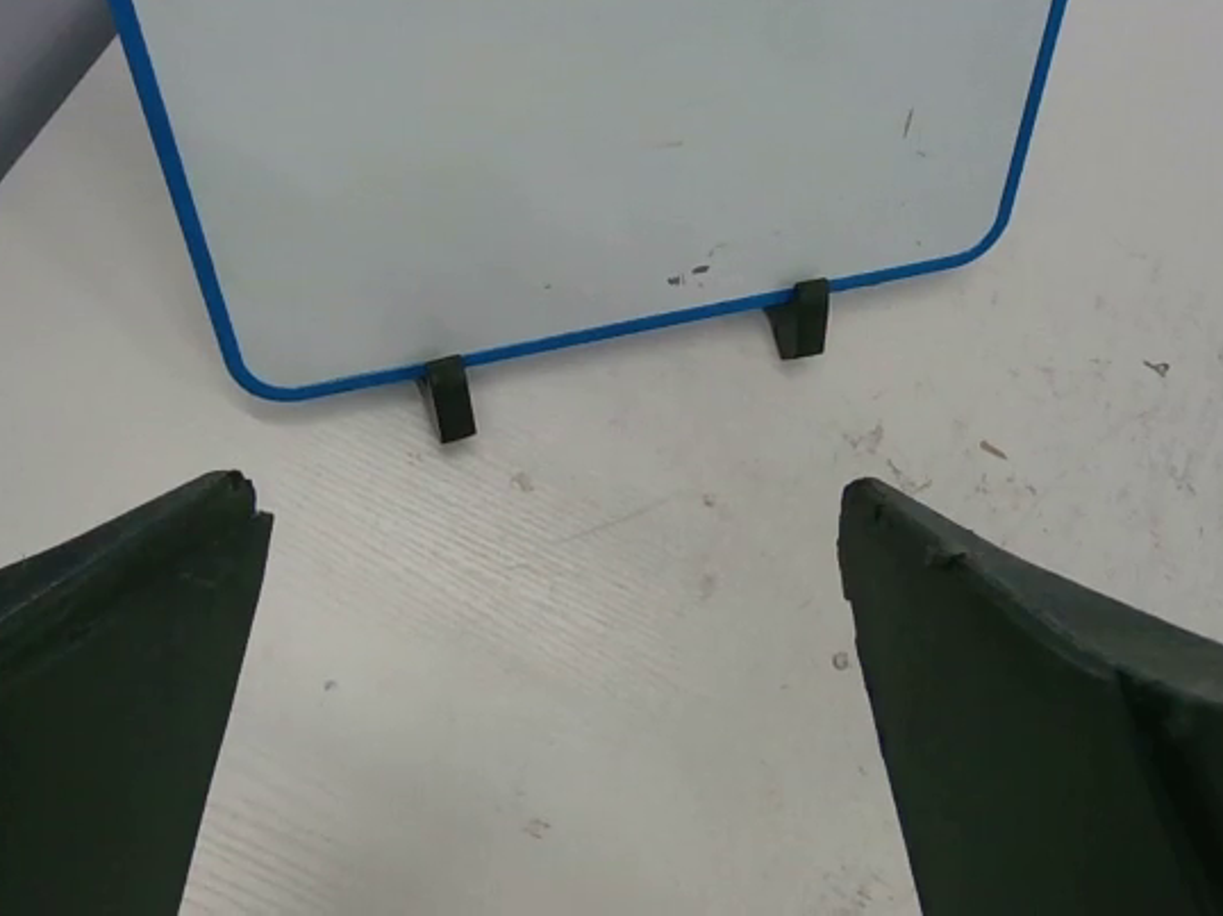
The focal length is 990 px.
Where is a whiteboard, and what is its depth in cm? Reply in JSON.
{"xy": [587, 76], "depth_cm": 30.4}
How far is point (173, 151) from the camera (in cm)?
28.3
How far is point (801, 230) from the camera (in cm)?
36.2
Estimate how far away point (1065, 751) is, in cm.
7.8
